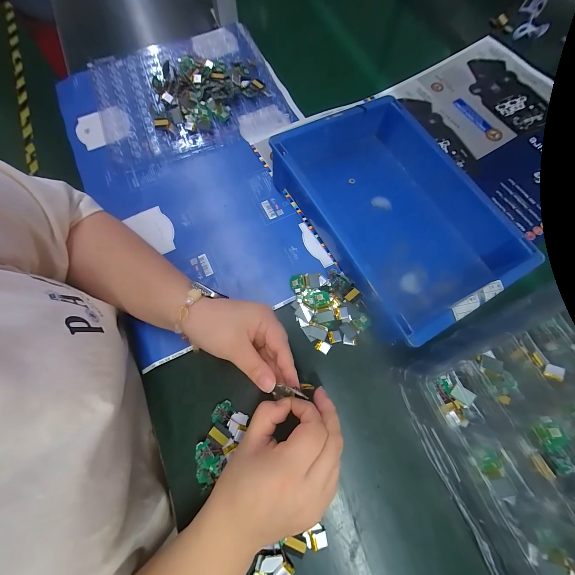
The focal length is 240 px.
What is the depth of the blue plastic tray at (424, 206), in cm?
33.0
